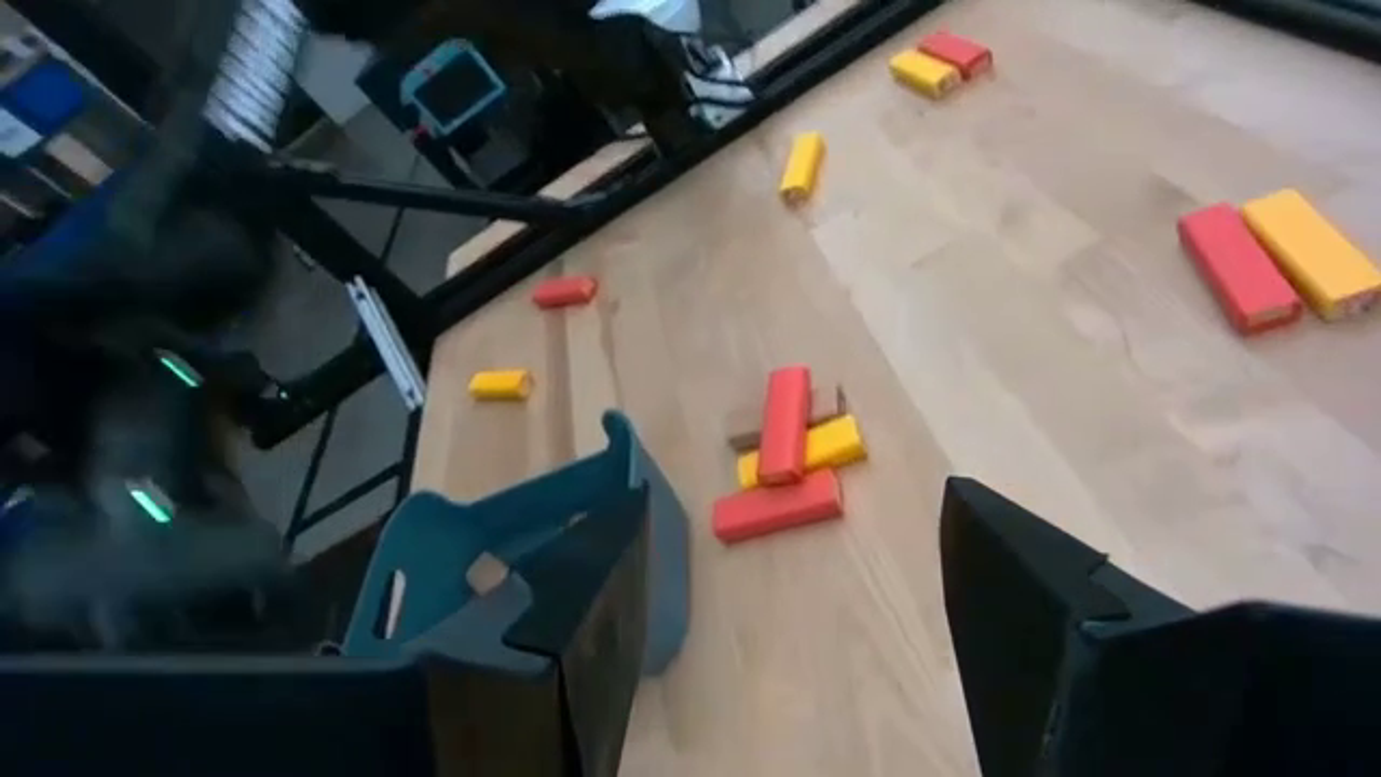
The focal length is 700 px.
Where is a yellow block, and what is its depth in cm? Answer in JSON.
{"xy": [1330, 270], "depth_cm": 30.3}
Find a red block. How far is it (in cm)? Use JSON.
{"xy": [764, 510], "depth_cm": 39.0}
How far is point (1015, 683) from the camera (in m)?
0.077
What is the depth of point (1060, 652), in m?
0.066
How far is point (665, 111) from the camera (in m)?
0.697
